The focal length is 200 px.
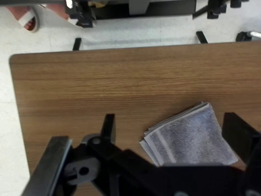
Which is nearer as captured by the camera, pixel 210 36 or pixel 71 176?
pixel 71 176

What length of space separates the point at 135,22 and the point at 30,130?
880 millimetres

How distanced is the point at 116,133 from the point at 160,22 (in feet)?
2.812

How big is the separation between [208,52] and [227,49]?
43 mm

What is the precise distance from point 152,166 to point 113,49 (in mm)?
398

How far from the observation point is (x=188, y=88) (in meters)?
0.468

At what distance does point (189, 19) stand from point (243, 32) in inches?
12.61

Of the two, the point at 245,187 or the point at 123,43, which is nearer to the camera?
the point at 245,187

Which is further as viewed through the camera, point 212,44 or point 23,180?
point 23,180

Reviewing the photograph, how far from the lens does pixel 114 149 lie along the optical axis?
10.4 cm

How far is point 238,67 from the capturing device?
452 mm

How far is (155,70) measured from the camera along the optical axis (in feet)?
1.514

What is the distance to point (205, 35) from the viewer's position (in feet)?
3.738

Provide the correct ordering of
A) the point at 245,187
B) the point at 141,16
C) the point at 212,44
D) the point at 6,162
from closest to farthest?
the point at 245,187 → the point at 212,44 → the point at 141,16 → the point at 6,162

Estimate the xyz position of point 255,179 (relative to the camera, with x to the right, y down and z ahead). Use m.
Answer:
(0.047, 0.031, 0.074)

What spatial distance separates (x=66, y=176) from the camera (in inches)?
4.06

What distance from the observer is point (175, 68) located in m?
0.459

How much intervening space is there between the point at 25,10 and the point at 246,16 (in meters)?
1.230

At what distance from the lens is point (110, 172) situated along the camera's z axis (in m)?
0.095

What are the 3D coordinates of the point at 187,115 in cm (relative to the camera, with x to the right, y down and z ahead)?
(13.1, 3.9, 45.1)

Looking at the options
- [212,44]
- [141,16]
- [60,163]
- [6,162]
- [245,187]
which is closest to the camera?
[245,187]

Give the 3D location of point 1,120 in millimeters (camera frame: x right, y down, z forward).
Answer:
(-839, 145, 1337)

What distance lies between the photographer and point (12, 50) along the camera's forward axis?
1.232 m
